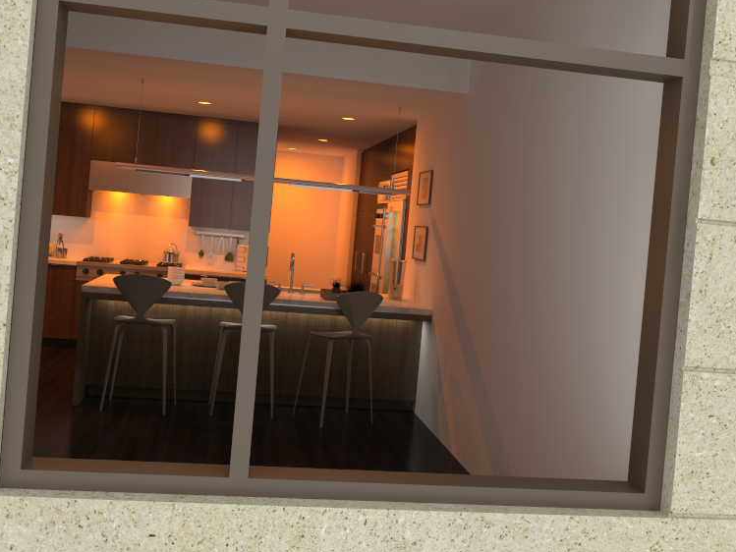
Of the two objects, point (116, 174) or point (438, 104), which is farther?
point (116, 174)

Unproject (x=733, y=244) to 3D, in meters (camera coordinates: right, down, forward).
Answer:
(1.33, -0.12, 3.12)

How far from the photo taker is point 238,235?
1000cm

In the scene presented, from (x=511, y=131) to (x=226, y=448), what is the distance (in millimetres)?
2774

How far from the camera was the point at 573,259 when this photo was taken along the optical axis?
4214mm

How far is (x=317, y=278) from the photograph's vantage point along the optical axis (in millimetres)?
13759

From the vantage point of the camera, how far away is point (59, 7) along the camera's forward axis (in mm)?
2852

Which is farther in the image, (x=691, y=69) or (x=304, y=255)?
(x=304, y=255)

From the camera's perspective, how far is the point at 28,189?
286cm

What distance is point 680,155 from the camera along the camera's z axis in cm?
314

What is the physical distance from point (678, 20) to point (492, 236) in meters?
2.50

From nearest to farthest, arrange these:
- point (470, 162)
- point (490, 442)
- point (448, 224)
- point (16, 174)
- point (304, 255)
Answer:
point (16, 174) → point (490, 442) → point (470, 162) → point (448, 224) → point (304, 255)

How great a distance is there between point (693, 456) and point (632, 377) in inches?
17.9

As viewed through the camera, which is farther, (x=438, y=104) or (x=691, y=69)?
(x=438, y=104)

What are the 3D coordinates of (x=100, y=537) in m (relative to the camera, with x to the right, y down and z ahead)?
(-0.86, 0.85, 2.89)

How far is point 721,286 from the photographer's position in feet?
10.2

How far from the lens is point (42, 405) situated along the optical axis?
6.63 m

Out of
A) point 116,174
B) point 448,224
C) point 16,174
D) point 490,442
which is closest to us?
point 16,174

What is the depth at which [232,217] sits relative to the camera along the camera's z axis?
382 inches

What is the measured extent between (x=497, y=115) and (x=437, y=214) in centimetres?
160

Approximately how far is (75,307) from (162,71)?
3.48 m

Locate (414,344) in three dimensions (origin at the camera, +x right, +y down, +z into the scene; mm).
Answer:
(391, 574, 7369)

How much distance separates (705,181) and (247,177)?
4793 mm
